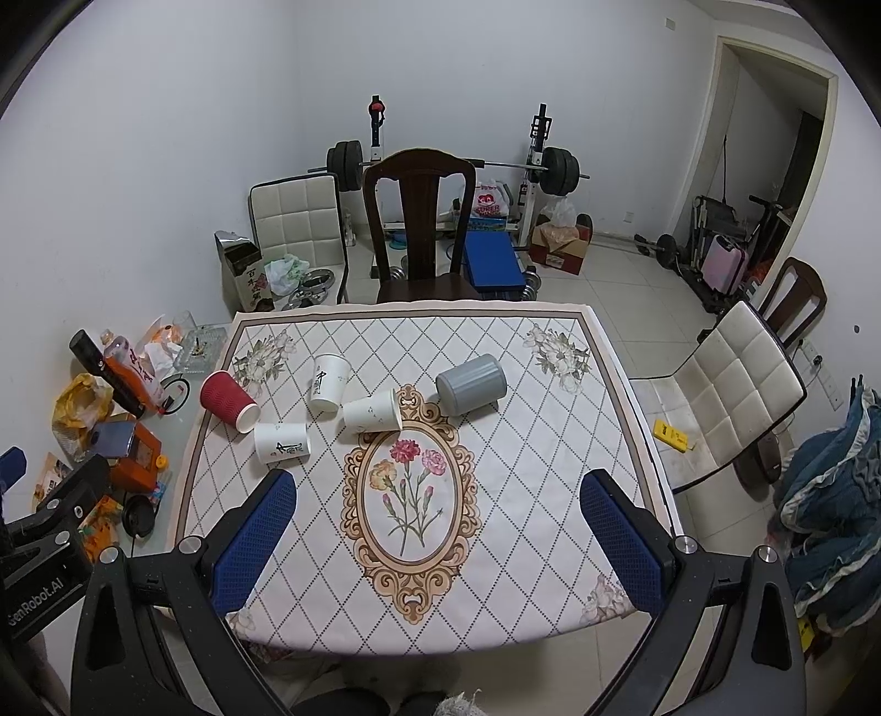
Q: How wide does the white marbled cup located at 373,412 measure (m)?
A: 0.059 m
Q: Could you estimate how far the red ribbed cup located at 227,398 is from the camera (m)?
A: 0.530 m
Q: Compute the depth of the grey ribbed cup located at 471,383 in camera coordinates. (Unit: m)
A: 0.561 m
